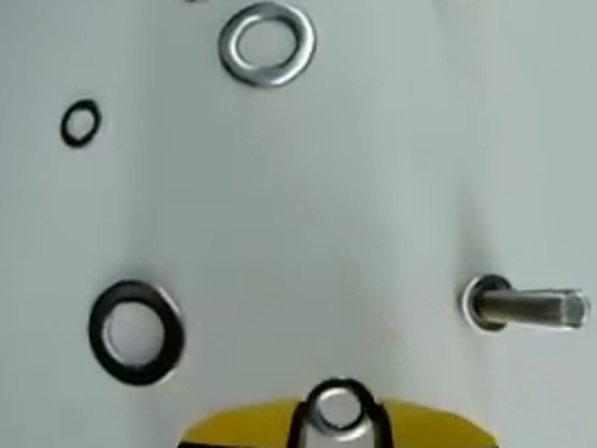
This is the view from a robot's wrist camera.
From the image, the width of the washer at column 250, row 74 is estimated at 1.4 inches.
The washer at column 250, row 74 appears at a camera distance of 6.5 inches.
